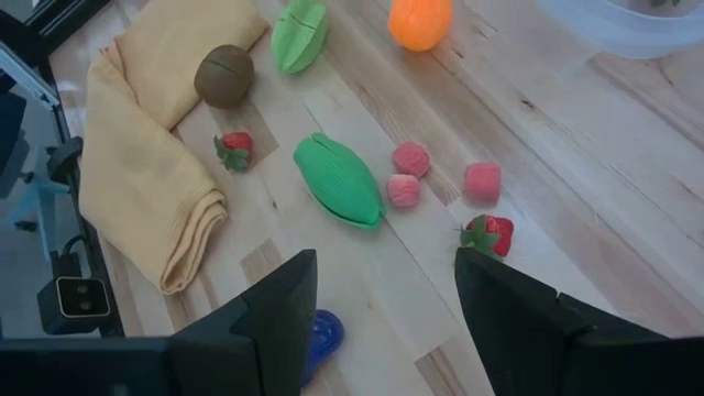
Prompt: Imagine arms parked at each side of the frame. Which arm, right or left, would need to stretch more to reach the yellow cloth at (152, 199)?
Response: Right

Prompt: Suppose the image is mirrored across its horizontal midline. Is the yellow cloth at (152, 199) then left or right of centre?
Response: Left

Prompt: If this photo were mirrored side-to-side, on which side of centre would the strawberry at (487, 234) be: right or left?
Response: Left

